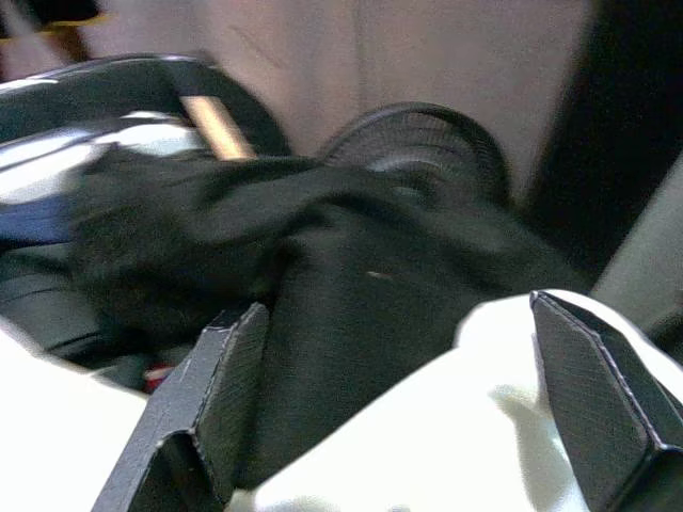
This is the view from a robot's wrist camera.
> distance camera the surface at [167, 149]
Measure in mm.
Close to 306 millimetres.
> distance camera the surface at [187, 367]
Measure in mm.
Close to 79 millimetres.
> distance camera the surface at [459, 470]
Measure in mm.
Close to 95 millimetres.
> distance camera the surface at [592, 378]
Measure in mm.
Close to 82 millimetres.
